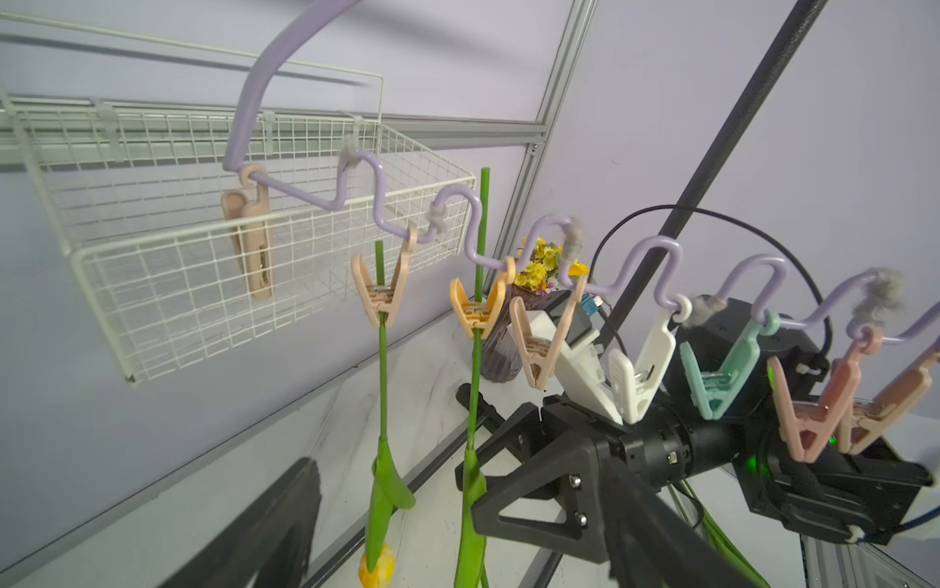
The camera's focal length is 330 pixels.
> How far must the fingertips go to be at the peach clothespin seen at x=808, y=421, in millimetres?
219 millimeters
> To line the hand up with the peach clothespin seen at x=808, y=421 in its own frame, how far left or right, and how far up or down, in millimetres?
right 197 millimeters and down 59 millimeters
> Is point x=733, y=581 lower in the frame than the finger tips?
yes
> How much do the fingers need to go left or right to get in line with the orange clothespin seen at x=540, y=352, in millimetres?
right 51 millimeters
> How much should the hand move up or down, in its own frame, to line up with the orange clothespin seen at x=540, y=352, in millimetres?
down 45 millimeters
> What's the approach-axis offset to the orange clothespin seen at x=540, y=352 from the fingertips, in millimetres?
115 millimeters
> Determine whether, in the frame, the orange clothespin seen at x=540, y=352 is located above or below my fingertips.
above
